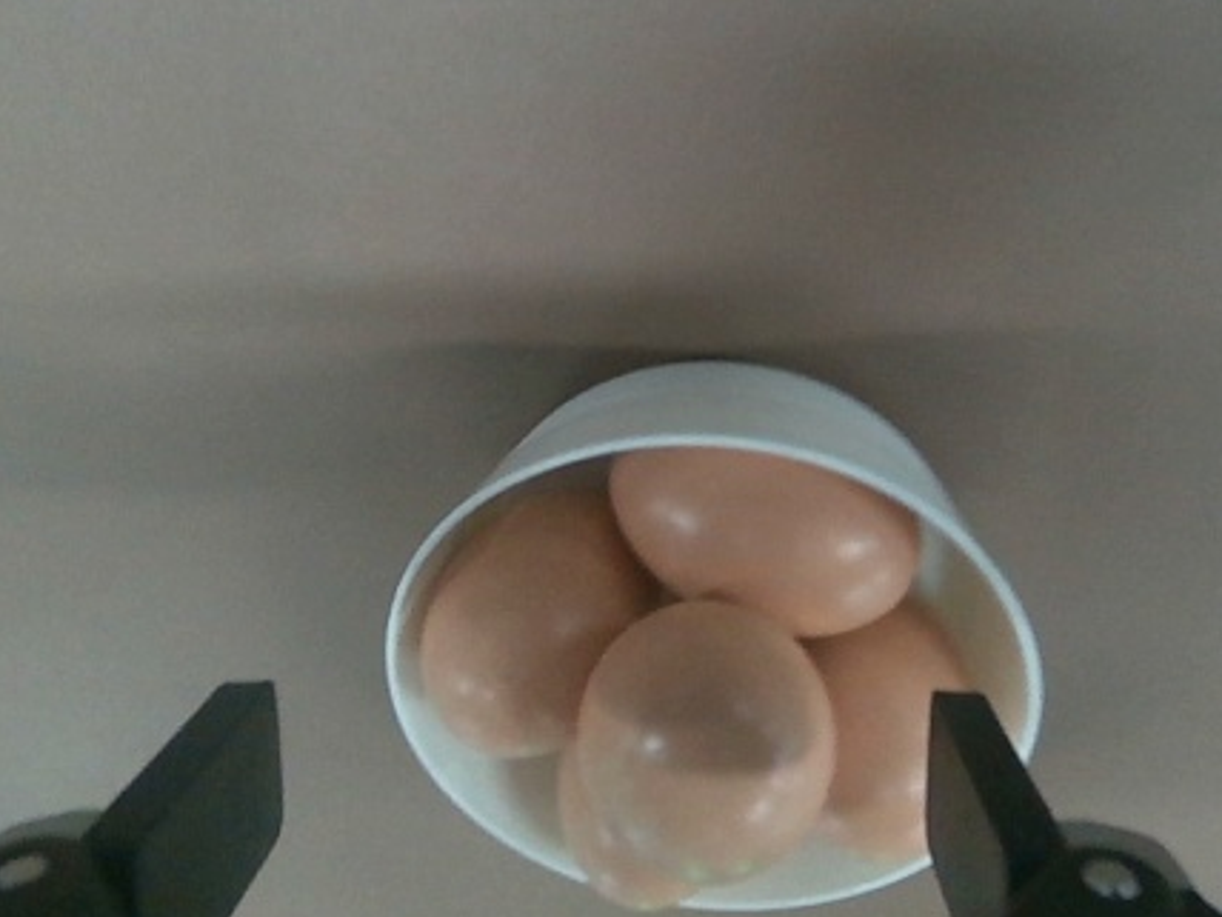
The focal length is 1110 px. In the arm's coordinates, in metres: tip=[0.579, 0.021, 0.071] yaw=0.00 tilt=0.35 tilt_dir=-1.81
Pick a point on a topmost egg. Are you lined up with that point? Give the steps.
Topmost egg: at (709, 727)
Where the gripper would land: (640, 565)
Offset right in the image ≈ 0.014 m
Offset up in the image ≈ -0.017 m
Image right, in the arm's axes = (cos(yaw), sin(yaw)) = (cos(0.00), sin(0.00)) = (1.000, 0.000)
Image up, in the arm's axes = (-sin(yaw), cos(yaw)) = (0.000, 1.000)
Move = offset right · image right + offset up · image up = 0.014 · (1.000, 0.000) + (-0.017) · (0.000, 1.000) = (0.014, -0.017) m
New position = tip + move = (0.579, 0.021) + (0.014, -0.017) = (0.593, 0.004) m
Distance to move = √(0.014² + (-0.017)²) = 0.022 m
Lined up (within 0.02 m)? 0.022 ≥ 0.02, so no
